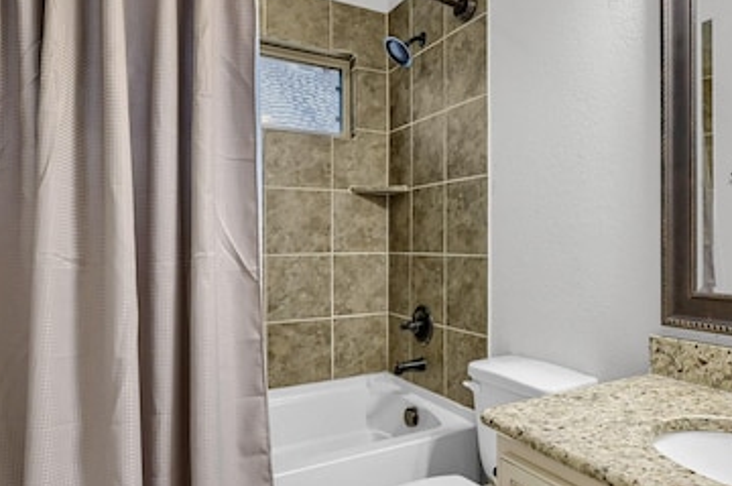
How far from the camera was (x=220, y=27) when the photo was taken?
167 centimetres

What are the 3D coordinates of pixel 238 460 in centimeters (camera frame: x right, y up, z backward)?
(-35, -64, -162)

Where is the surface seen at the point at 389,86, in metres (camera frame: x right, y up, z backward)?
(0.15, 0.79, -2.65)

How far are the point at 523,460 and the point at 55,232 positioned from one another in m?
1.27

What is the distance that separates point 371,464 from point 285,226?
112 cm

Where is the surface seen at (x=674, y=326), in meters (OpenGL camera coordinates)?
(0.76, -0.21, -1.16)

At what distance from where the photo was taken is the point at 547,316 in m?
1.61

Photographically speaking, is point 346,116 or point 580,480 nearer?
point 580,480

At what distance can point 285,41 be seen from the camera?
2451 millimetres

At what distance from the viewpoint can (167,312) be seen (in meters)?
1.58

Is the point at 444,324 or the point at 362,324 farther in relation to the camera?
the point at 362,324

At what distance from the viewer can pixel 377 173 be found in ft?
8.67

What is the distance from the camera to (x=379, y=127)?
8.67ft

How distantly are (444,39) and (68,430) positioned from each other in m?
1.85

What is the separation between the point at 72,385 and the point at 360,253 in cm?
137

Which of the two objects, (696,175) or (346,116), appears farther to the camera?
(346,116)

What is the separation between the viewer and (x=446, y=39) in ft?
7.11

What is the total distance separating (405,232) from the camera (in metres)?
2.50

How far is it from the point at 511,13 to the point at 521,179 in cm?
60

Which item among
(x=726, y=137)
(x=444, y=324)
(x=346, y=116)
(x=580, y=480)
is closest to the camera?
(x=580, y=480)

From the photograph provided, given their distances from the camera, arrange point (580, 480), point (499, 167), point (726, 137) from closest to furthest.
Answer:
point (580, 480)
point (726, 137)
point (499, 167)

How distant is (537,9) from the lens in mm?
1642

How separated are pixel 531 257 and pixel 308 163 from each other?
1.23 metres
